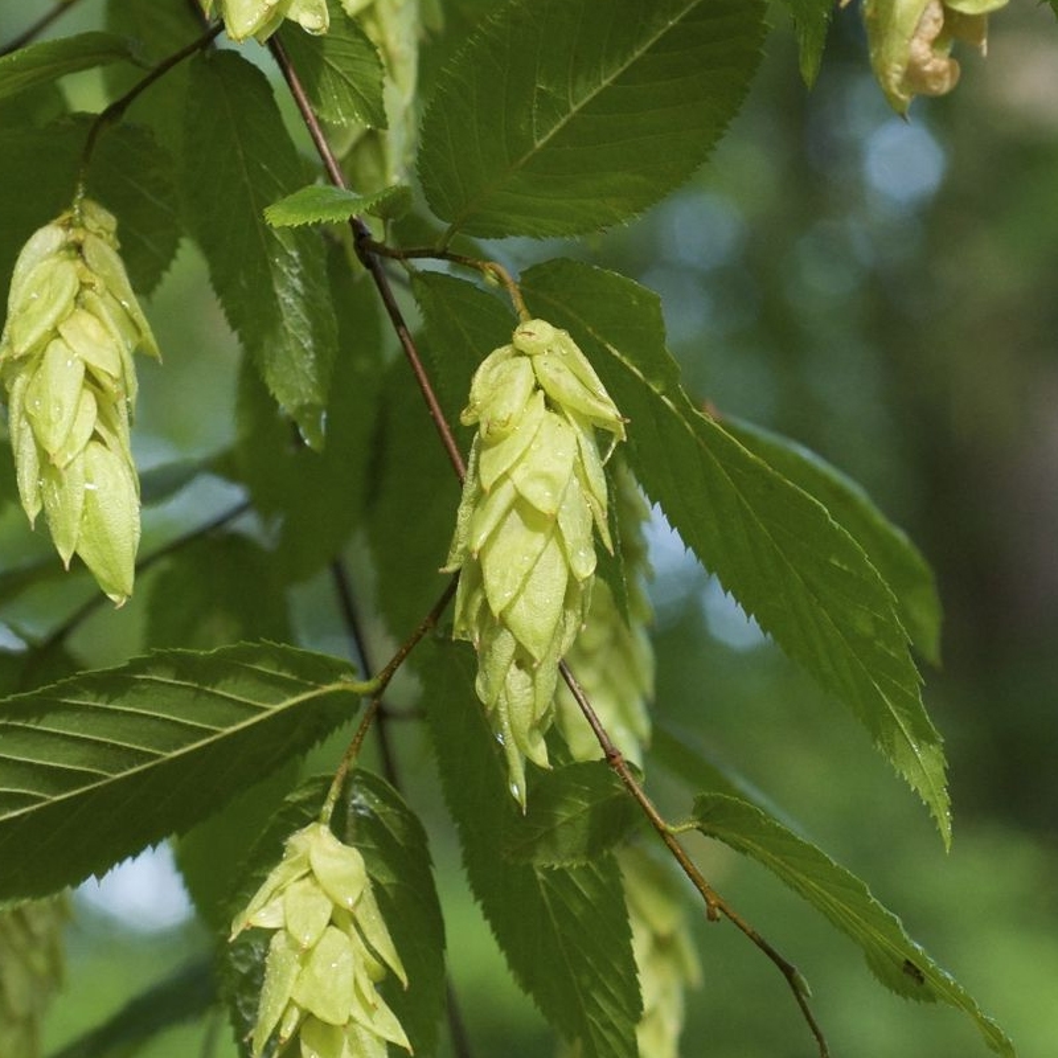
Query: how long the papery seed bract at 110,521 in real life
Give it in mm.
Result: about 16 millimeters
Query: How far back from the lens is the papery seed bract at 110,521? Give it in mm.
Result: about 233 millimeters
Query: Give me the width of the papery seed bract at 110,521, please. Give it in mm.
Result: about 6 millimeters
